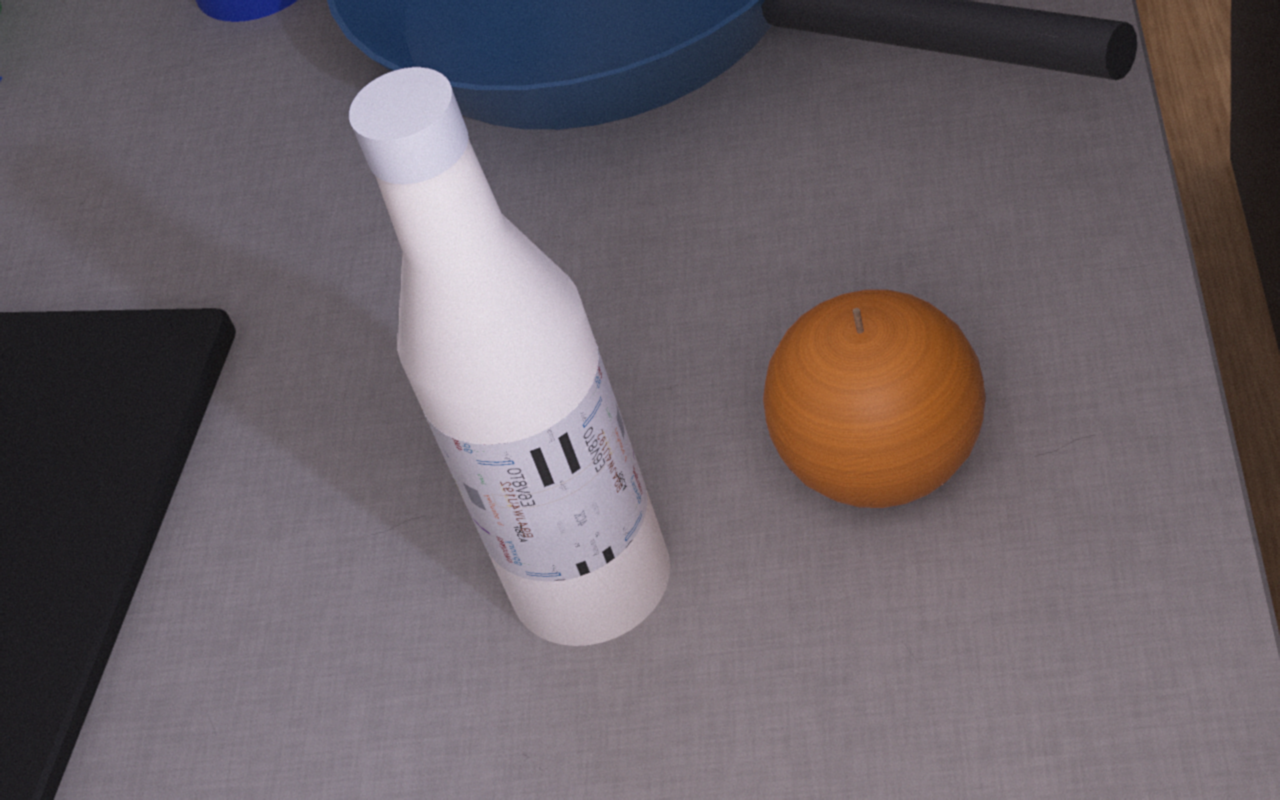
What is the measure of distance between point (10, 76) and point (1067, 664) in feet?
2.067

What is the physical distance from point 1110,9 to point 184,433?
43.3 centimetres

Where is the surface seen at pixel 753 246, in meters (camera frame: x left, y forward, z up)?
(-0.047, 0.831, 0.063)

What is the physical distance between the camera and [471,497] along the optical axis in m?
0.669

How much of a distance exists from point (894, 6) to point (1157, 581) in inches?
10.63

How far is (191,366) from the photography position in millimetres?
839

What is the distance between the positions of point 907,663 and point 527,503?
142 millimetres

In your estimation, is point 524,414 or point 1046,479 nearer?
point 524,414

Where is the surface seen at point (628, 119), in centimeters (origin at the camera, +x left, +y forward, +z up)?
(0.5, 89.9, 12.5)

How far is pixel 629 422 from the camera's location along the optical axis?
784 millimetres

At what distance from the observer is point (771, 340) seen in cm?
79.5

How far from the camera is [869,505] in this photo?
0.709 metres

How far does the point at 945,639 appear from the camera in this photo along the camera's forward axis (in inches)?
27.14

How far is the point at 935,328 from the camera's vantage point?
0.694 metres

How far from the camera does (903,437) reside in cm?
68.2

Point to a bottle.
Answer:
(510, 378)

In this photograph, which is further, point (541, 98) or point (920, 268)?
point (541, 98)

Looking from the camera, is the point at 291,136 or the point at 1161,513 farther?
the point at 291,136
